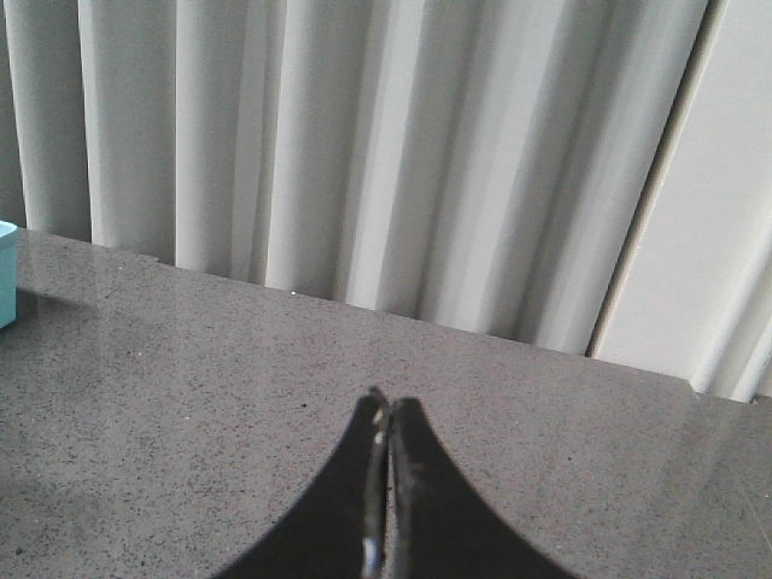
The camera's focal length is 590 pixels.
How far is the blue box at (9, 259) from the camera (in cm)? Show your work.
True span ~ 10.1 cm
Edge pixels: (9, 222), (9, 323)
Span in the image = 323 - 222 = 101 px
Distance from the camera = focal length * true span / span in the image = 590 * 10.1 / 101 = 59.0 cm
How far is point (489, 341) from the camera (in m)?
0.710
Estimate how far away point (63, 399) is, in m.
0.512
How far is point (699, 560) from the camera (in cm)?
46.0
